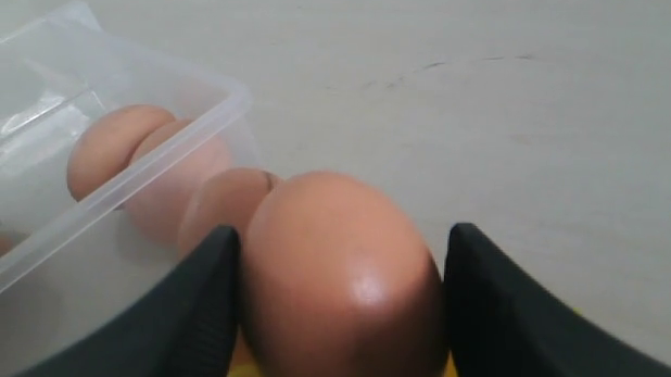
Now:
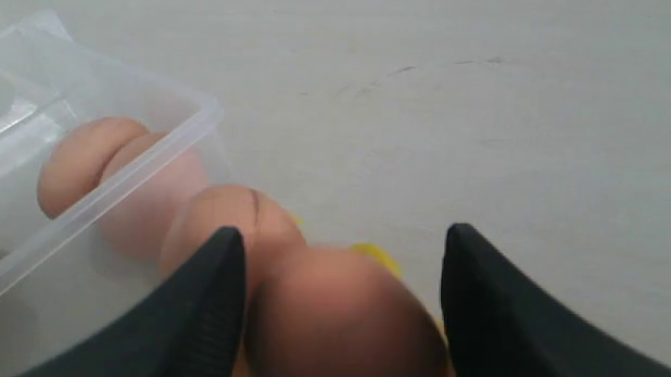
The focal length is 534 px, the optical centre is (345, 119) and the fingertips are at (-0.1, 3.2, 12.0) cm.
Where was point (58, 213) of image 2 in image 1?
[83, 196]
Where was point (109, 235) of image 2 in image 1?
[135, 217]
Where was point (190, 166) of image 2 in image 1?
[218, 154]
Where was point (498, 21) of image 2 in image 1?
[527, 18]
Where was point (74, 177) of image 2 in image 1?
[102, 162]
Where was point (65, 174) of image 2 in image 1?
[94, 158]
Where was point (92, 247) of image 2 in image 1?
[119, 228]
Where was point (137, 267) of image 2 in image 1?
[160, 253]
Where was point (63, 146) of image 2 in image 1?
[91, 132]
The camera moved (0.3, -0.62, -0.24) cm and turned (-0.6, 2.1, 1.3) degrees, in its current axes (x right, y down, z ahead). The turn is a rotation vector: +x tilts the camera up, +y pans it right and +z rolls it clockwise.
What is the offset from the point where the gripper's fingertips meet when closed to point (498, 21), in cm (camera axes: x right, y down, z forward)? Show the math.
Same point in image 1: (527, 18)
Lens distortion: small
With the camera's turn undone = (527, 18) rotated by (0.6, -2.1, -1.3) degrees = (503, 10)
Shift in y = 10 − 21 = -11 px
Pixels from centre = 10 − 119 = -109 px
Depth = (focal length × move down − pixels from centre × move ahead) / shift = (534 × (-0.62) − (-109) × (-0.24)) / (-11) = (-331.08 − 26.16) / (-11) = -357.24 / (-11) = 32.5 cm
Right of the camera = (x − centre x) × depth / focal length = (498 − 345) × 32.5 / 534 = 9.3 cm
Down from the camera = (y − centre y) × depth / focal length = (21 − 119) × 32.5 / 534 = -6.0 cm
Offset = (right, down, depth) − fingertips = (9.3, -6.0, 32.5) − (-0.1, 3.2, 12.0) = (9.4, -9.2, 20.5) cm
Would the fingertips close on that exact spot? no
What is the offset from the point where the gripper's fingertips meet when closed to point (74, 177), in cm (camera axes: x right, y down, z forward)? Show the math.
Same point in image 1: (102, 162)
Lens distortion: small
With the camera's turn undone = (102, 162) rotated by (0.6, -2.1, -1.3) degrees = (79, 163)
Shift in y = 163 − 177 = -14 px
Pixels from centre = 163 − 119 = 44 px
Depth = (focal length × move down − pixels from centre × move ahead) / shift = (534 × (-0.62) − 44 × (-0.24)) / (-14) = (-331.08 − (-10.56)) / (-14) = -320.52 / (-14) = 22.9 cm
Right of the camera = (x − centre x) × depth / focal length = (74 − 345) × 22.9 / 534 = -11.6 cm
Down from the camera = (y − centre y) × depth / focal length = (177 − 119) × 22.9 / 534 = 2.5 cm
Offset = (right, down, depth) − fingertips = (-11.6, 2.5, 22.9) − (-0.1, 3.2, 12.0) = (-11.5, -0.7, 10.9) cm
Would the fingertips close on that exact spot? no
